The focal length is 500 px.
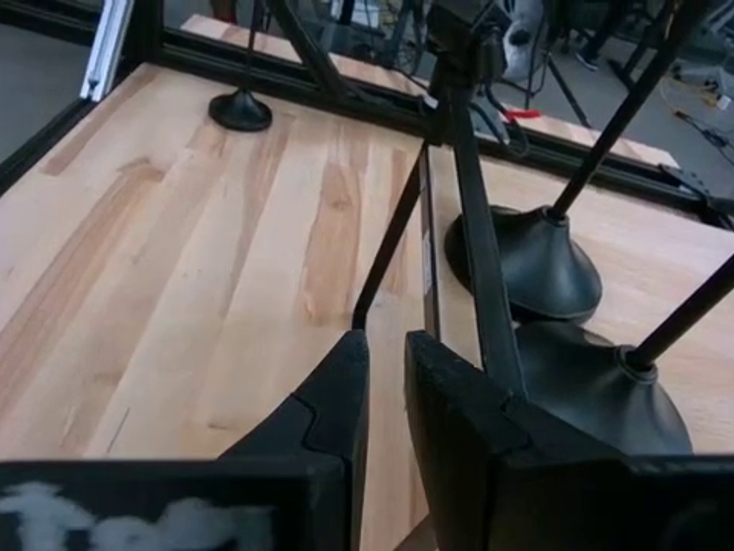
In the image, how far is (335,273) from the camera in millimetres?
399

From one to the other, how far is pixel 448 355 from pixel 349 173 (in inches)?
17.05

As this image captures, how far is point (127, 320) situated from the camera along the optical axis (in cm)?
31.4

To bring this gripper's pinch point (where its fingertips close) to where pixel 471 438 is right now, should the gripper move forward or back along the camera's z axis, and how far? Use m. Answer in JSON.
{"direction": "back", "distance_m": 0.041}

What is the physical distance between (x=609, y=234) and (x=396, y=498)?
7.23 inches

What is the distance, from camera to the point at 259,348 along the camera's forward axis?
32.8cm

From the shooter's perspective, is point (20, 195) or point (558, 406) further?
point (20, 195)

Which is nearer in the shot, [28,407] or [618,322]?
[618,322]

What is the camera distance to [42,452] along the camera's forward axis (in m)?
0.246

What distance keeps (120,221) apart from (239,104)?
0.207m

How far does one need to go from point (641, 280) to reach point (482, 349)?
0.506ft

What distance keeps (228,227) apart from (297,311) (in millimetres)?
99

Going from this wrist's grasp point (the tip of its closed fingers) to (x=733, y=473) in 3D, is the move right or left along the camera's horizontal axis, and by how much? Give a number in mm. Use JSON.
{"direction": "right", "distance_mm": 20}

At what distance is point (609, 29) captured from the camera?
4108mm

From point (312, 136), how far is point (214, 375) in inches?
12.56

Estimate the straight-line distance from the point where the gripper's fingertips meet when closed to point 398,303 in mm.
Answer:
285

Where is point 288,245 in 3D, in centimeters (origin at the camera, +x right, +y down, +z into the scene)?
(-6.5, -2.4, 40.7)

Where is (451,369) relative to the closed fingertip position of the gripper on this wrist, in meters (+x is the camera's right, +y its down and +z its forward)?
(0.008, -0.003, -0.024)

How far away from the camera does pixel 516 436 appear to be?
6.3 centimetres

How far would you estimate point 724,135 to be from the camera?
3.628 meters

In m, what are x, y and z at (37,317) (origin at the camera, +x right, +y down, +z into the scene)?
(-0.202, 0.026, 0.297)

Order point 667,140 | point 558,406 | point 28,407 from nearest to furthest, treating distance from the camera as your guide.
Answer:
1. point 558,406
2. point 28,407
3. point 667,140

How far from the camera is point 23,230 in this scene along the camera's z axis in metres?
0.341

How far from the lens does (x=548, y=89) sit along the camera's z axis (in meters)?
3.528

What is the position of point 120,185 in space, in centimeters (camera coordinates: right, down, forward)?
(-20.2, -7.3, 40.0)

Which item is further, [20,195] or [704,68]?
[704,68]

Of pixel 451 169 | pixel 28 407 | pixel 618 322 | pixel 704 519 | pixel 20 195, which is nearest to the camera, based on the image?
pixel 704 519
